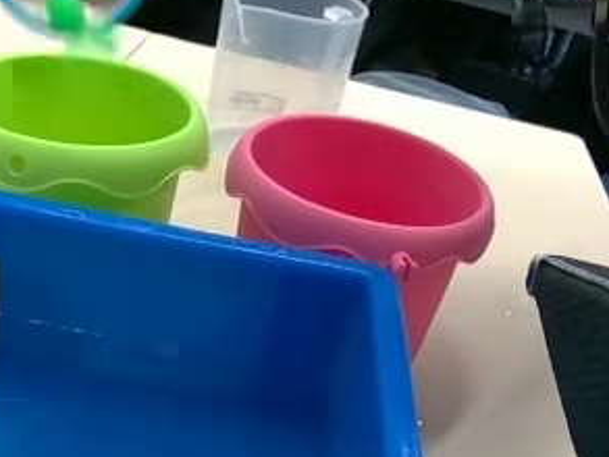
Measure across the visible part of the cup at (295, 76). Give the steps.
True span ~ 9.4 cm
Edge pixels: (212, 64), (344, 83)
Span in the image = sqrt((344 - 212)**2 + (83 - 64)**2) = 133 px
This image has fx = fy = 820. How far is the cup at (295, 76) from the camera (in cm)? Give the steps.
Distance from the camera = focal length * true span / span in the image = 820 * 9.4 / 133 = 58.0 cm
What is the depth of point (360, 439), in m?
0.25
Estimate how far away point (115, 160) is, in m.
0.33
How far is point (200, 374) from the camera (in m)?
0.33
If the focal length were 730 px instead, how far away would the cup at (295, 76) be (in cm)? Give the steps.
Distance from the camera = focal length * true span / span in the image = 730 * 9.4 / 133 = 51.6 cm
